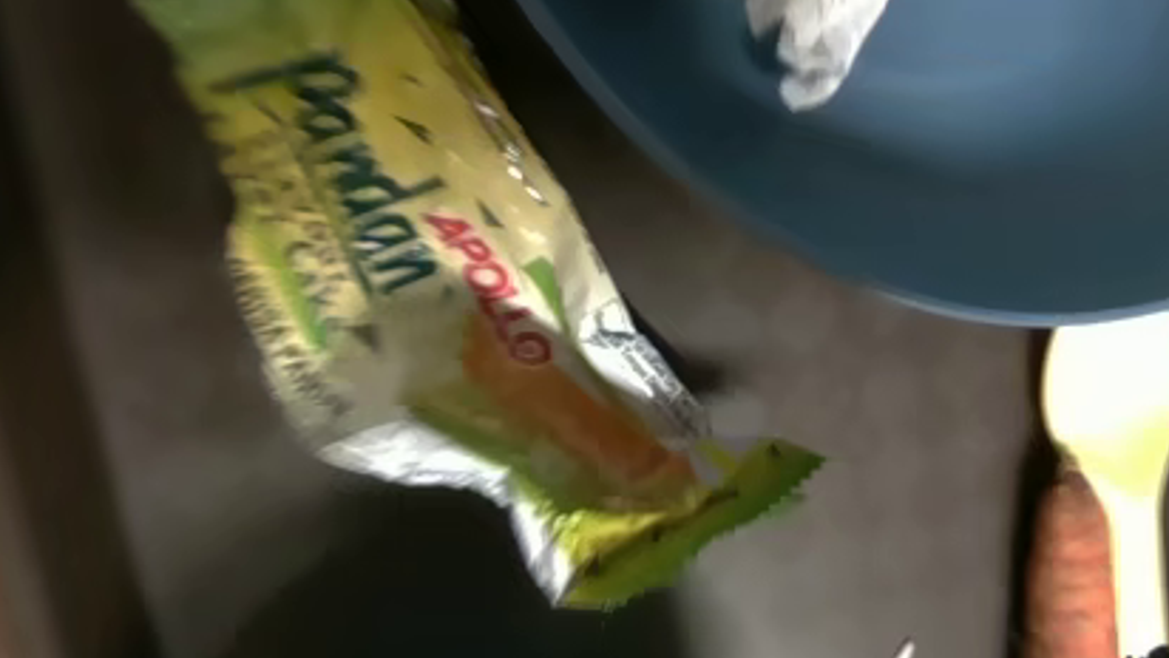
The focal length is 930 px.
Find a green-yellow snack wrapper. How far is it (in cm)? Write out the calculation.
Location: (466, 372)
Edges: (272, 386), (552, 177)
Span in pixels = √((552 - 272)² + (386 - 177)²) = 349 px
Real span ≈ 5.5 cm
Distance = focal length · real span / span in pixels = 930 · 5.5 / 349 = 14.7 cm
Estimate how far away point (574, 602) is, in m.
0.130
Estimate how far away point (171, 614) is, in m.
0.160
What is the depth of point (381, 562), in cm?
16.9
